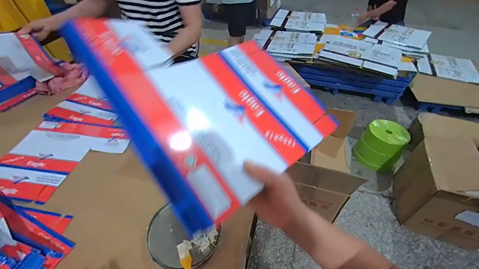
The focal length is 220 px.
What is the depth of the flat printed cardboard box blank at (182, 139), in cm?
34.7
